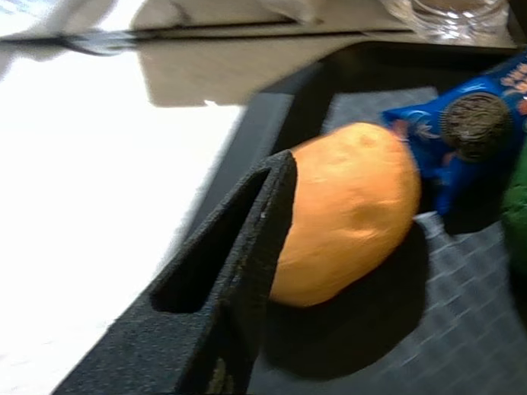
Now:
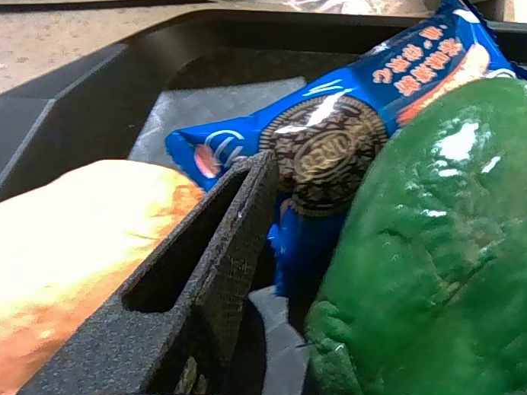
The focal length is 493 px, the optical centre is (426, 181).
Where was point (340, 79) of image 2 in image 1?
[482, 83]
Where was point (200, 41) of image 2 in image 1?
[364, 62]
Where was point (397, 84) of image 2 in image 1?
[517, 87]
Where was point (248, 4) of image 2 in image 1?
[391, 37]
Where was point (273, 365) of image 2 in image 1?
[439, 252]
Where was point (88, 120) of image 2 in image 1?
[306, 109]
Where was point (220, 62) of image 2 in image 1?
[377, 76]
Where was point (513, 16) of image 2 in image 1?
out of view
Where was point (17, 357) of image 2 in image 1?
[342, 212]
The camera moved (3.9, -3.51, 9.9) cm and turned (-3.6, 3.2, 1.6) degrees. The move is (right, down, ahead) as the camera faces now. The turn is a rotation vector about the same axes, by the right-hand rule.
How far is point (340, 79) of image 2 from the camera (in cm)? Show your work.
In image 1: (482, 83)
Lens distortion: small
With the camera's turn undone = (482, 83) rotated by (3.6, -3.2, -1.6) degrees = (452, 50)
Parallax in x = 452 - 340 = 112 px
Pixels from centre = 452 - 426 = 26 px
Depth = (focal length * move right - pixels from centre * move ahead) / parallax = (493 * 3.9 - 26 * 9.9) / 112 = (1922.7 - 257.4) / 112 = 1665.3 / 112 = 14.9 cm
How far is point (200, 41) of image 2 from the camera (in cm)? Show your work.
In image 1: (364, 62)
Lens distortion: small
With the camera's turn undone = (364, 62) rotated by (3.6, -3.2, -1.6) degrees = (331, 30)
Parallax in x = 331 - 200 = 131 px
Pixels from centre = 331 - 426 = -95 px
Depth = (focal length * move right - pixels from centre * move ahead) / parallax = (493 * 3.9 - (-95) * 9.9) / 131 = (1922.7 - (-940.5)) / 131 = 2863.2 / 131 = 21.9 cm
